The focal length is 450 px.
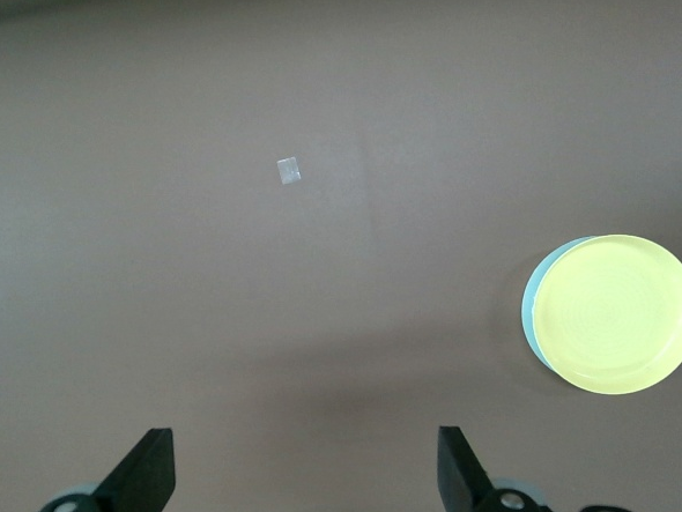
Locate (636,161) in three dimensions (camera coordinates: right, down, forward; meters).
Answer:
(0.347, -0.111, 0.530)

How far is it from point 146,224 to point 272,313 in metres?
0.196

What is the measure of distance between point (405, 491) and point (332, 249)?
0.325 m

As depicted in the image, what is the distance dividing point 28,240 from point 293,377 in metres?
0.388

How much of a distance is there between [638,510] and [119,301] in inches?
27.87

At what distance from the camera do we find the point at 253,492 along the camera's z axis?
1.895 ft

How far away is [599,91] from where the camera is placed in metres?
0.527

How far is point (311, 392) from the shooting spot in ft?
1.854

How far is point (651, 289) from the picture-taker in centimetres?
52.9

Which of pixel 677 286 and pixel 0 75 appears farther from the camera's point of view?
pixel 0 75

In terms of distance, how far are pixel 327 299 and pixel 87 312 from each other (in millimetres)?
316

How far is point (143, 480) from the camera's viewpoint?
0.407ft

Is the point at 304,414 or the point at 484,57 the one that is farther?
the point at 304,414

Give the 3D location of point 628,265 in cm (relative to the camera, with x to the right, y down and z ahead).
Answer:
(33.9, 1.1, 52.9)

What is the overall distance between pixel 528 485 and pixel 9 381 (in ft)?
2.283

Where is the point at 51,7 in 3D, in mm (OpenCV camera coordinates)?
(-359, -307, 554)

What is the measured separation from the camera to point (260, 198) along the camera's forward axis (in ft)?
1.820

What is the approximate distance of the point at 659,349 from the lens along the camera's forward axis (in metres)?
0.532

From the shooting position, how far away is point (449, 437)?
0.137 metres

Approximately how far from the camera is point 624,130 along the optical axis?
52.9cm

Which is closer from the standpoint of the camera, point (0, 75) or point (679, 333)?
point (679, 333)
